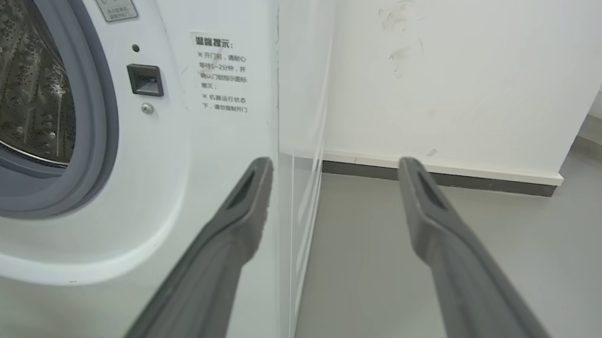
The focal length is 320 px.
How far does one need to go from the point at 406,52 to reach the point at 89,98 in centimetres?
68.8

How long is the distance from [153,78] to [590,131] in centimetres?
151.6

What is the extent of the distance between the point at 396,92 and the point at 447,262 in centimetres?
79.3

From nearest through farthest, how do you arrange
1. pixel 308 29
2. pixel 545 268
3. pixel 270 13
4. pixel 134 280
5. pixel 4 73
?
pixel 270 13 < pixel 308 29 < pixel 134 280 < pixel 4 73 < pixel 545 268

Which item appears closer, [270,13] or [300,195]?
[270,13]

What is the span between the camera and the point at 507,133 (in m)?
0.805

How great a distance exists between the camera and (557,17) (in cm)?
64.0

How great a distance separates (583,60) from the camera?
0.678 meters

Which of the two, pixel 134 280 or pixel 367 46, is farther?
pixel 367 46

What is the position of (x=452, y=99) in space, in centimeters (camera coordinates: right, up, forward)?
(39.3, 18.0, 78.4)

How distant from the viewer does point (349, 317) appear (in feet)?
1.979

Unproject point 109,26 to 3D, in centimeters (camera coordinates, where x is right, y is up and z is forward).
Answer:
(-13.0, 9.8, 22.0)

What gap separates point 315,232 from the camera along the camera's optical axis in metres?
0.782

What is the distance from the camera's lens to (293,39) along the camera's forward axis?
0.238 m

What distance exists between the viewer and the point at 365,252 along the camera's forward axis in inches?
28.72

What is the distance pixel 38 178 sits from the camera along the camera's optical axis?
1.293ft

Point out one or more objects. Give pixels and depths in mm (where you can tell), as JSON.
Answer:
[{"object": "white wall", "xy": [467, 50], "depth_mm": 715}, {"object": "washing machine", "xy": [203, 210]}, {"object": "dark grey skirting strip", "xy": [500, 184], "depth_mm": 885}]

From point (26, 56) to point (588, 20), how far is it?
116.0cm
